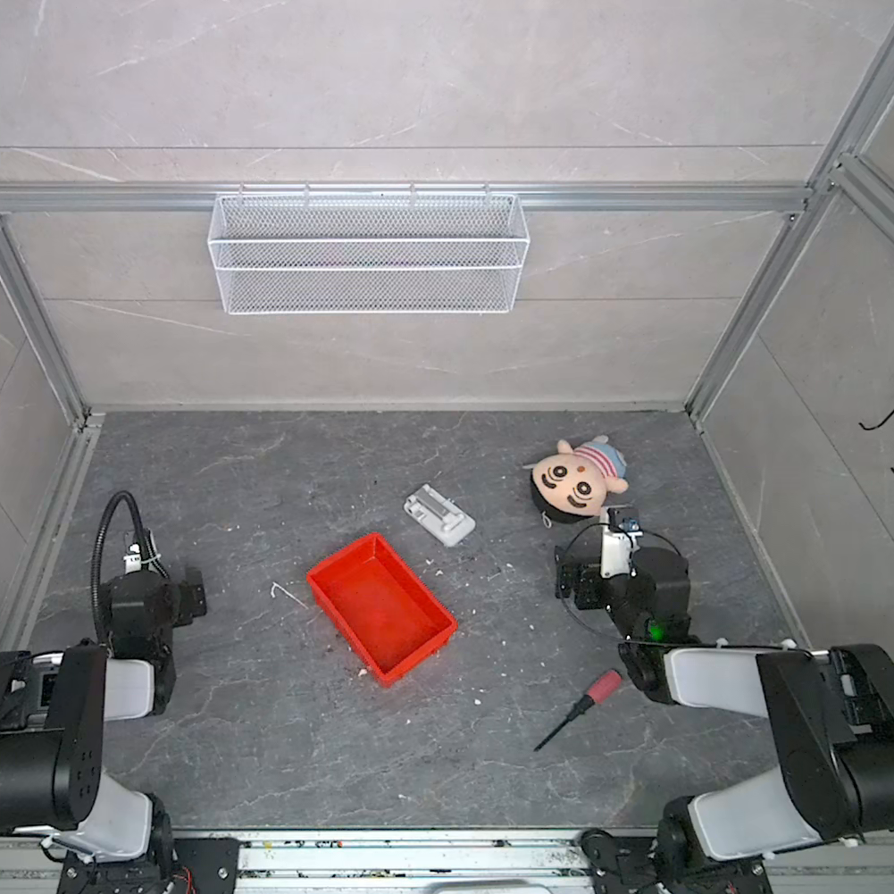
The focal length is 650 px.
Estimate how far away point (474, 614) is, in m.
0.966
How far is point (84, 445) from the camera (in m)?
1.211
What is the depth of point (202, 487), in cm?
112.4
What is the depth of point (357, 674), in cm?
90.7
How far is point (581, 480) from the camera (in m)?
1.018
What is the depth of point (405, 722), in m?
0.864
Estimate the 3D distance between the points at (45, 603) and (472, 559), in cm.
65.5
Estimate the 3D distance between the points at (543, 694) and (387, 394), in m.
0.613
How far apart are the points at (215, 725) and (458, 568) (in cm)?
42.0
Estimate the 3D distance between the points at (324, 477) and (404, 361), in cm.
26.4
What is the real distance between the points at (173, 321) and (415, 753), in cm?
78.6
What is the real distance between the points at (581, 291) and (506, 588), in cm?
51.0
